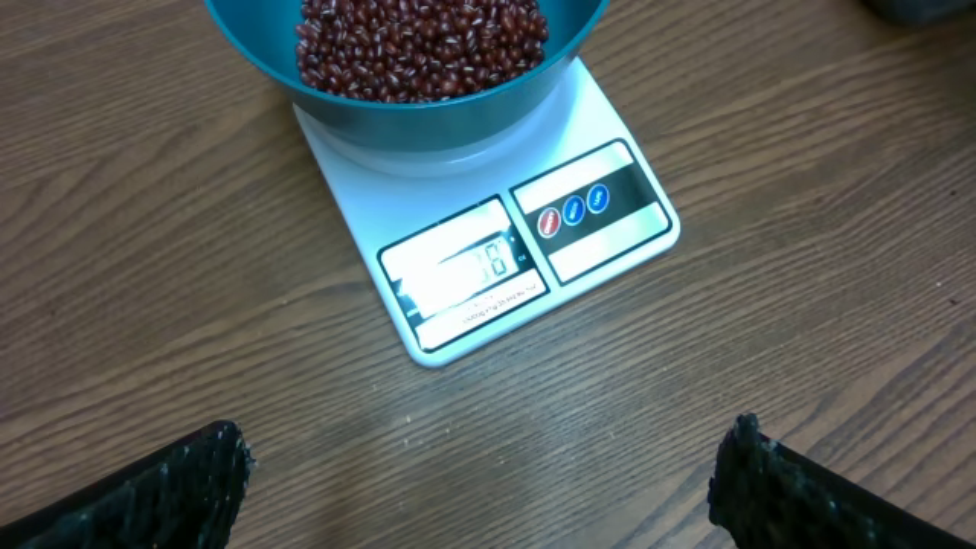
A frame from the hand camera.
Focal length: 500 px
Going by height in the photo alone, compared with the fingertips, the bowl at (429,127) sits higher.
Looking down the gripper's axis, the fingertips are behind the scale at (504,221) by 6.4 in.
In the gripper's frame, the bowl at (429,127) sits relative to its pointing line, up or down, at 1.6 in up.
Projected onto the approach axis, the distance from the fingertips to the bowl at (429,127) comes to 4.8 in.
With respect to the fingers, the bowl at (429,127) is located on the left.
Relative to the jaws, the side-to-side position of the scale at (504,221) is 0.3 in to the right.
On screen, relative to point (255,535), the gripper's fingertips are higher.
